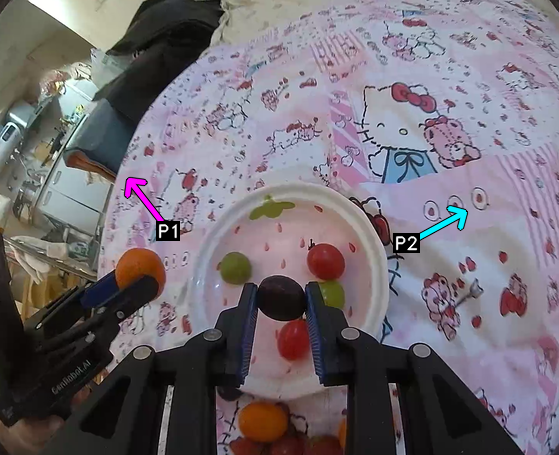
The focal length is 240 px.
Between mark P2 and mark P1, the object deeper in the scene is mark P1.
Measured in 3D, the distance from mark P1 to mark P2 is 50.9 cm.
